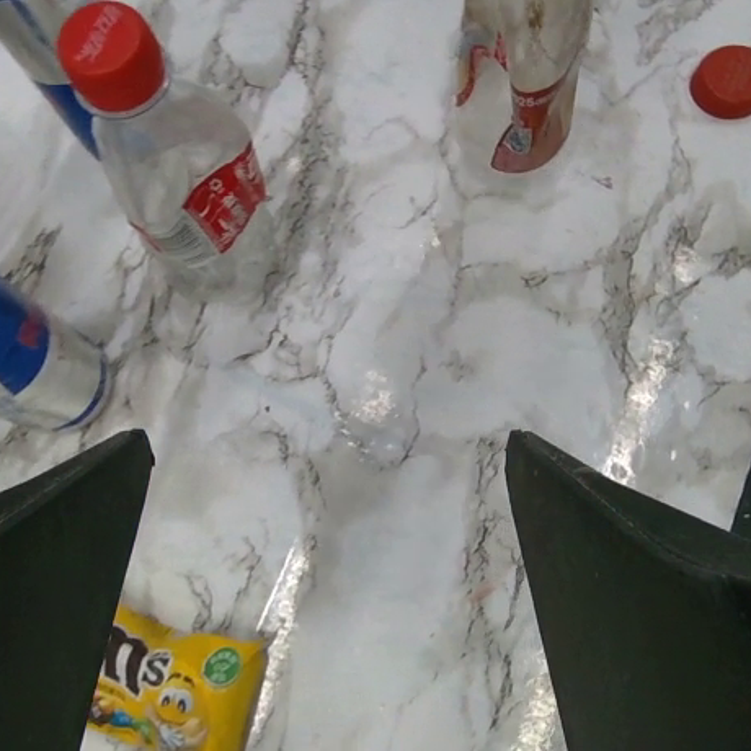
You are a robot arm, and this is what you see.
Operator: If you stood beside the camera facing the same way as the lens, which side is the red cap at (110, 53) on, right or left?
Robot: left
Operator: If I poke the bottle at (178, 159) on its left side, will it slide toward the centre of the photo?
Robot: yes
Operator: If a printed copy of the photo were rotated by 180 degrees twice, where would the bottle at (178, 159) be, left or right?
Robot: left
